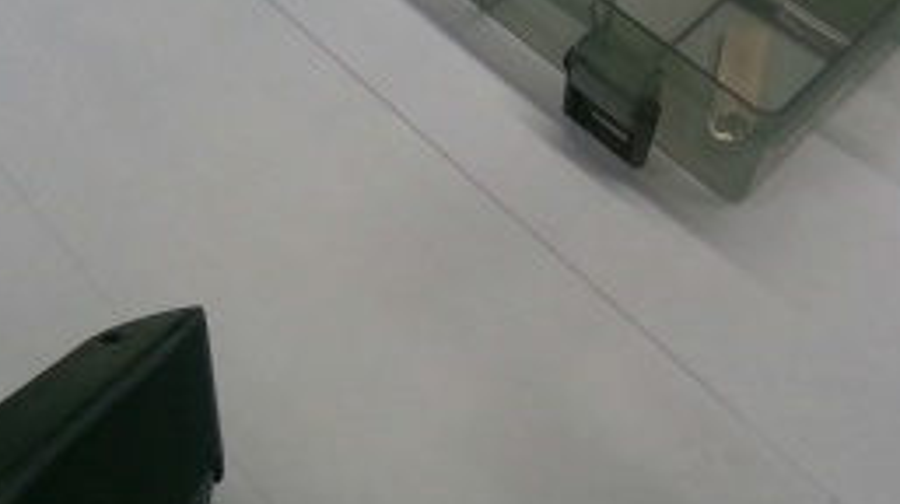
Question: Hey, how wide's the black latch seen at (614, 85)? Use a full sentence.
Answer: A gripper closing on the black latch seen at (614, 85) needs an opening of about 2.8 cm.

